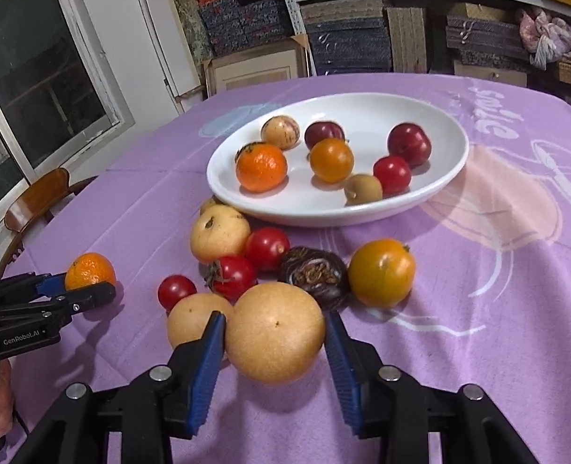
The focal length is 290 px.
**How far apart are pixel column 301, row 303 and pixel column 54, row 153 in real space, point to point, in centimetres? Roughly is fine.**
145 cm

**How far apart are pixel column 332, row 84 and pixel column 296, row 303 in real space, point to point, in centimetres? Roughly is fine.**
56 cm

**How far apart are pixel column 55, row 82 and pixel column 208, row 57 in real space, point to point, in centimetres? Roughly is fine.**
93 cm

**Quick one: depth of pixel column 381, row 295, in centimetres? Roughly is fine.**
14 cm

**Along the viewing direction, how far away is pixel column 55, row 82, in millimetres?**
947 mm

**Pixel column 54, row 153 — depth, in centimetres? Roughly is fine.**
99 cm

